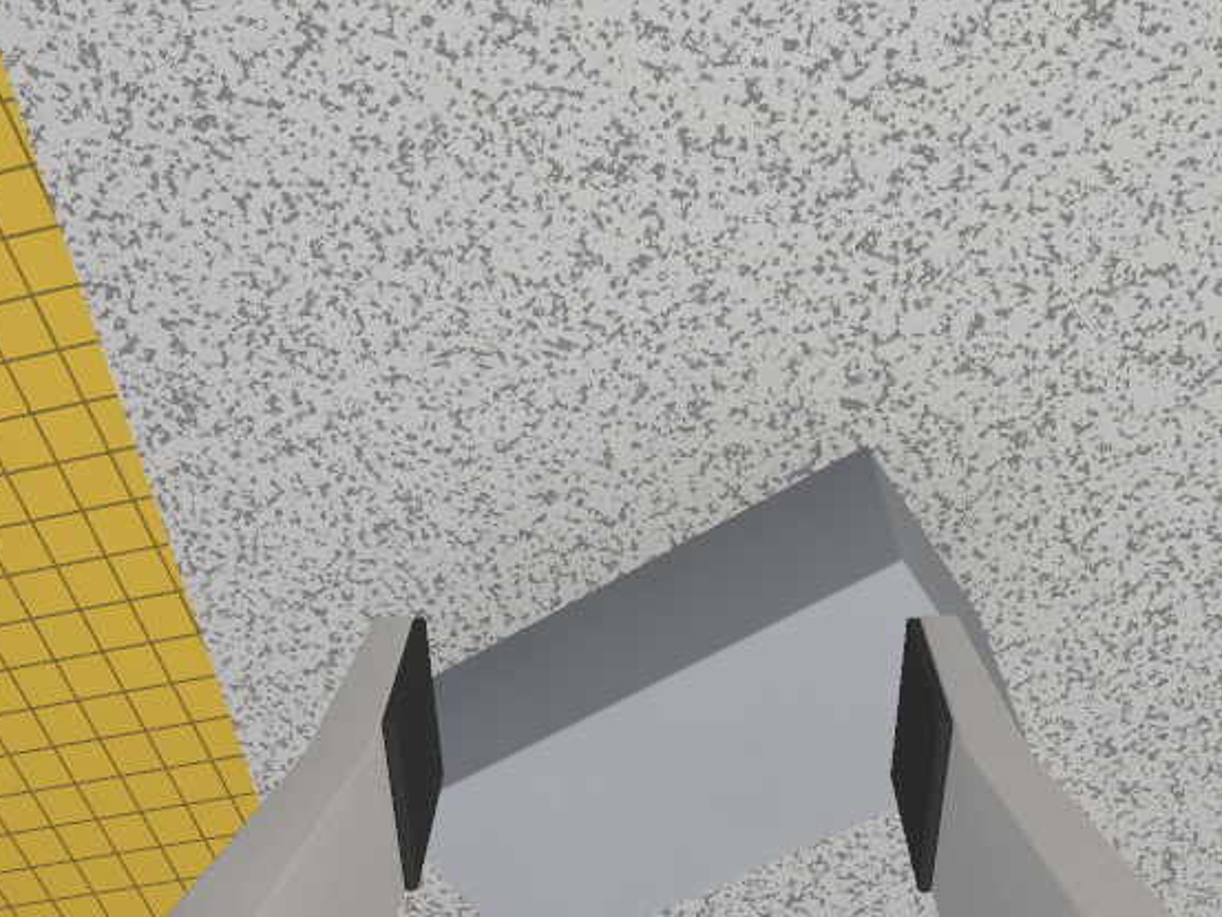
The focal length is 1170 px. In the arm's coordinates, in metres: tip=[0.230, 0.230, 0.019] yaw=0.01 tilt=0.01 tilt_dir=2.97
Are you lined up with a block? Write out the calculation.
Block: pixel (692, 708)
Going straight down, the gripper lands at: (669, 403)
Gap right in the image ≈ 0.004 m
Gap up in the image ≈ -0.034 m
Image right, in the arm's axes = (cos(yaw), sin(yaw)) = (cos(0.01), sin(0.01)) = (1.000, 0.010)
Image up, in the arm's axes = (-sin(yaw), cos(yaw)) = (-0.010, 1.000)
Move = gap right × image right + gap up × image up = 0.004 × (1.000, 0.010) + (-0.034) × (-0.010, 1.000) = (0.004, -0.034) m
Goal = tip + move = (0.230, 0.230) + (0.004, -0.034) = (0.234, 0.196) m
Length of the move = √(0.004² + (-0.034)²) = 0.034 m
Lined up (within 0.02 m)? 0.034 ≥ 0.02, so no
